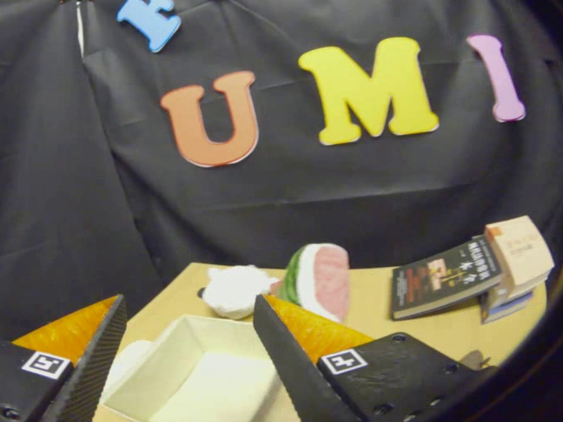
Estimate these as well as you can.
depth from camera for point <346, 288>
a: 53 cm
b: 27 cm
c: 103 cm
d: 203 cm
a

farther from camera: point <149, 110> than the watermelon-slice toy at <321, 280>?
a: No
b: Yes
b

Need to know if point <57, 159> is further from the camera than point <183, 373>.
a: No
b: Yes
b

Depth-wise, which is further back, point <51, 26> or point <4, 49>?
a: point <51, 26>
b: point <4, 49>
a

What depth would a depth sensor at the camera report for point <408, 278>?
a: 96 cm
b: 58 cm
b

